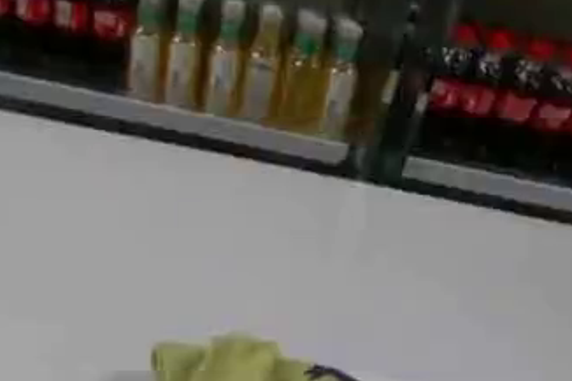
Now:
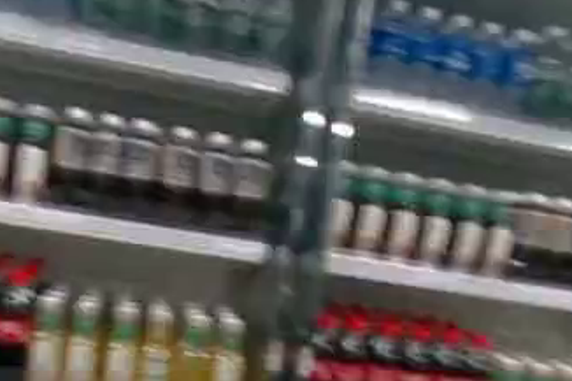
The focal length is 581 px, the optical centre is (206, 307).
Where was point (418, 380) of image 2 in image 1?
[559, 116]
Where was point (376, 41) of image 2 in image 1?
out of view
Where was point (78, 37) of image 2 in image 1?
out of view
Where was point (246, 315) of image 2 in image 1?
[367, 21]
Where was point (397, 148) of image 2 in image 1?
out of view
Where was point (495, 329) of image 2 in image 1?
out of view
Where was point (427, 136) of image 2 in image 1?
out of view
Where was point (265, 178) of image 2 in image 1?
out of view
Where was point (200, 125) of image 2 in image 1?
out of view
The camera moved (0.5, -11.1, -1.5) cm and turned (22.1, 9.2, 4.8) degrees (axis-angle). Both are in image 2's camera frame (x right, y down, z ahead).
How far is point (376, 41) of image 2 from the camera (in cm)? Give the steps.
In image 1: out of view, so can't triangulate
Depth by eye ≈ 124.0 cm
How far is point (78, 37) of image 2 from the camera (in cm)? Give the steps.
In image 1: out of view, so can't triangulate
Depth by eye ≈ 113.0 cm
